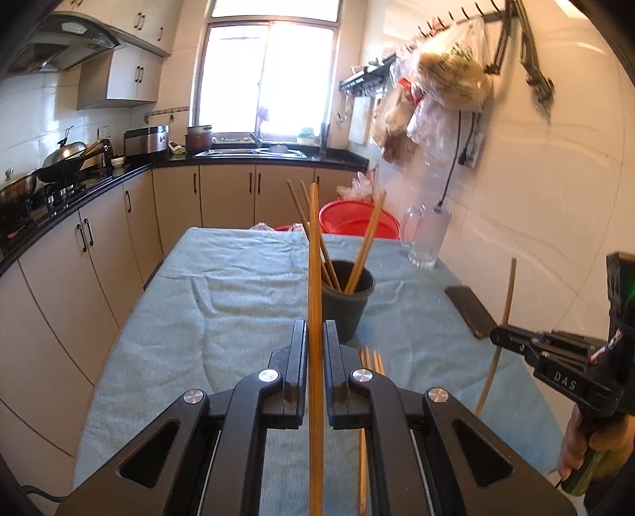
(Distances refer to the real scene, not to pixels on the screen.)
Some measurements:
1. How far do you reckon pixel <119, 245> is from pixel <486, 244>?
About 1.591 m.
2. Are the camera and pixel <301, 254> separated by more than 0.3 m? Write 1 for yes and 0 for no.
1
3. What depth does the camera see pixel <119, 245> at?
About 0.987 m.
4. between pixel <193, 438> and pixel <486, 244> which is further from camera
Pixel <486, 244>.
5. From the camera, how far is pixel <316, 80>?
About 1.614 m.
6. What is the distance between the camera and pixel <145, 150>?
About 1.154 m.
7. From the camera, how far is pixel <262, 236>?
About 0.609 m.
